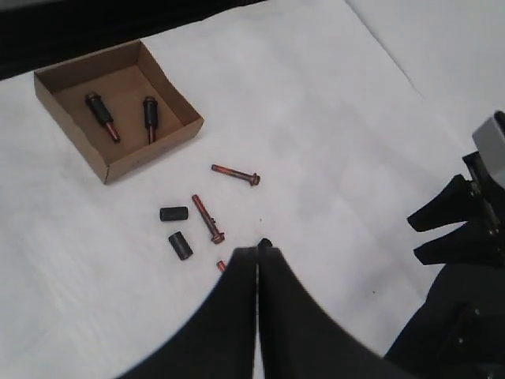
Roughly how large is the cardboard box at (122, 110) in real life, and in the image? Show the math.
Real size ≈ 15.1 cm
Opposite edges: (81, 57), (158, 157)
Apparent size = √((158 − 81)² + (157 − 57)²) = 126 px
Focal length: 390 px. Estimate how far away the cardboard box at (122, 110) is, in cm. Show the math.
Depth = focal length × real size / apparent size = 390 × 15.1 / 126 = 46.7 cm
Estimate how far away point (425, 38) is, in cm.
77.4
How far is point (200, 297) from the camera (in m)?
0.471
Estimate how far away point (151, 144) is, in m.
0.470
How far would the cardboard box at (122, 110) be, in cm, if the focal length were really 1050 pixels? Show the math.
Depth = focal length × real size / apparent size = 1050 × 15.1 / 126 = 125.8 cm
